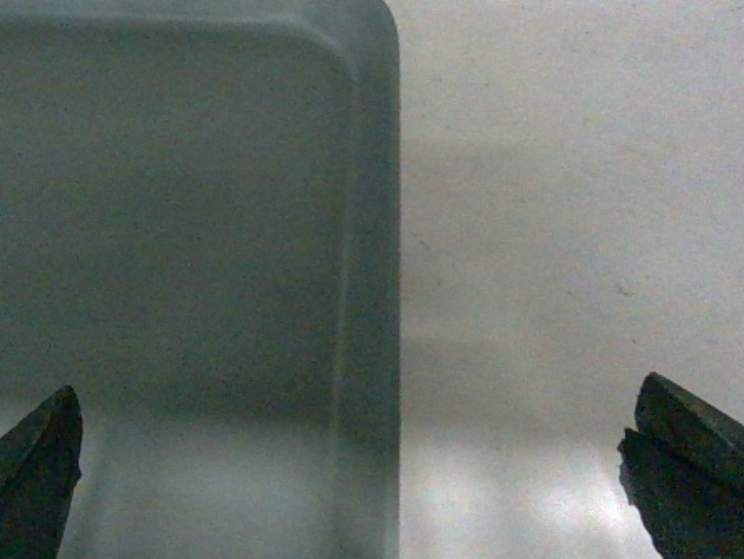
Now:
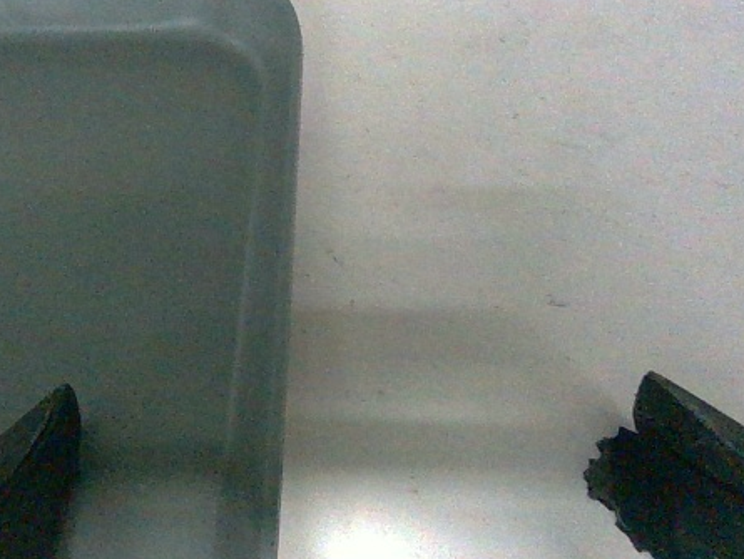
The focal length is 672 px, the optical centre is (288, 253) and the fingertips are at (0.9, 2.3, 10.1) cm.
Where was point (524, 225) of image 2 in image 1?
[593, 221]
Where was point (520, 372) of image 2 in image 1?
[590, 352]
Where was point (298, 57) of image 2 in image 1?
[395, 59]
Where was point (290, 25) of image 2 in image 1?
[387, 28]
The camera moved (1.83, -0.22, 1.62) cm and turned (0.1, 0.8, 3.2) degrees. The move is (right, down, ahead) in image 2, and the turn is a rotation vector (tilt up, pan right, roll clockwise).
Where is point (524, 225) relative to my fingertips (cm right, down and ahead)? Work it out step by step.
Match in image 1: (593, 221)
Lens distortion: small
With the camera's turn undone = (593, 221) rotated by (-0.1, -0.8, -3.2) degrees = (580, 206)
Shift in x = 580 - 524 = 56 px
Pixels from centre = 580 - 288 = 292 px
Depth = (focal length * move right - pixels from centre * move ahead) / shift = (672 * 1.83 - 292 * 1.62) / 56 = (1229.76 - 473.04) / 56 = 756.72 / 56 = 13.5 cm
Right of the camera = (x - centre x) * depth / focal length = (524 - 288) * 13.5 / 672 = 4.7 cm
Down from the camera = (y - centre y) * depth / focal length = (225 - 253) * 13.5 / 672 = -0.6 cm
Offset = (right, down, depth) - fingertips = (4.7, -0.6, 13.5) - (0.9, 2.3, 10.1) = (3.8, -2.9, 3.4) cm
Between the fingers? no
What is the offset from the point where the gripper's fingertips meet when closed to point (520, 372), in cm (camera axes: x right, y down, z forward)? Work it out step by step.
Match in image 1: (590, 352)
Lens distortion: small
With the camera's turn undone = (590, 352) rotated by (-0.1, -0.8, -3.2) degrees = (584, 336)
Shift in x = 584 - 520 = 64 px
Pixels from centre = 584 - 288 = 296 px
Depth = (focal length * move right - pixels from centre * move ahead) / shift = (672 * 1.83 - 296 * 1.62) / 64 = (1229.76 - 479.52) / 64 = 750.24 / 64 = 11.7 cm
Right of the camera = (x - centre x) * depth / focal length = (520 - 288) * 11.7 / 672 = 4.0 cm
Down from the camera = (y - centre y) * depth / focal length = (372 - 253) * 11.7 / 672 = 2.1 cm
Offset = (right, down, depth) - fingertips = (4.0, 2.1, 11.7) - (0.9, 2.3, 10.1) = (3.1, -0.2, 1.6) cm
Between the fingers? no
